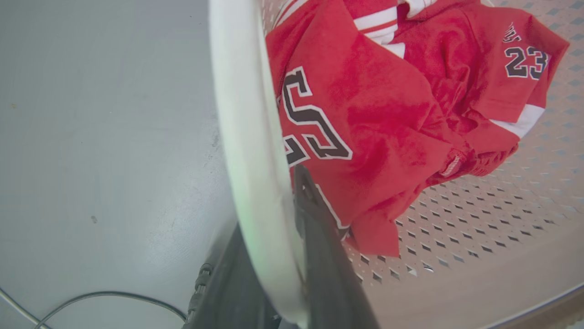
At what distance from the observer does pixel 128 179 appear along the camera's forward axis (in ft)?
1.293

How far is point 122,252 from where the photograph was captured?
41.1 centimetres

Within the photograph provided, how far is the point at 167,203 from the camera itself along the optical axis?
41.0 centimetres

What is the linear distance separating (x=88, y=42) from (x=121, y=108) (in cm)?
11.8

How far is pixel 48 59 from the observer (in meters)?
0.350

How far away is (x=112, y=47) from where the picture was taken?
0.363 meters

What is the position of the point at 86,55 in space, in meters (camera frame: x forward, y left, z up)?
(0.358, 0.344, 0.170)

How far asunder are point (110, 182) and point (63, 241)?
0.149m

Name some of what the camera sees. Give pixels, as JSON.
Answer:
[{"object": "red jersey", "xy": [373, 114]}]

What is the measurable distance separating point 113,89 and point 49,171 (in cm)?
18.6

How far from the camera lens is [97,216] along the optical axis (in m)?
0.395

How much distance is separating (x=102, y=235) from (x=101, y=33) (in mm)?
355

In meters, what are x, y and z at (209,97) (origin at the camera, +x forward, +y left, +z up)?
(0.395, 0.145, 0.105)

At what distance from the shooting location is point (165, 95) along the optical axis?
385mm

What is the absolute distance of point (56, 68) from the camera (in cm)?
35.4
